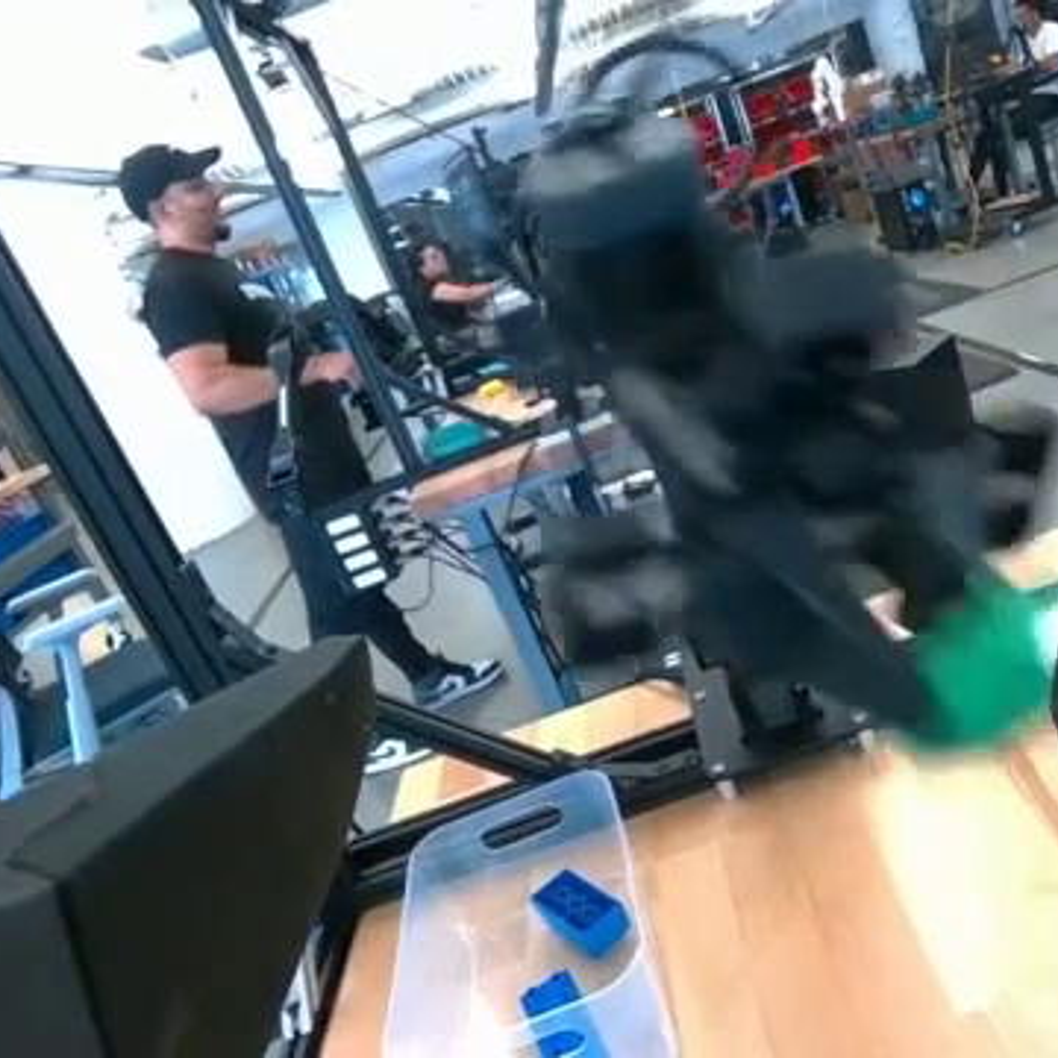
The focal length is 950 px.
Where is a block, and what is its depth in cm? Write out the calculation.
Pixel: (580, 909)
Endpoints: (548, 885), (619, 942)
Size in pixels = √((619 − 548)² + (942 − 885)²) = 91 px
Physical size ≈ 5.9 cm
Distance from the camera = focal length × physical size / size in pixels = 950 × 5.9 / 91 = 61.6 cm
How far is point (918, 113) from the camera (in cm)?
515.4
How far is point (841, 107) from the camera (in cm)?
511.2
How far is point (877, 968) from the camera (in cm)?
50.3
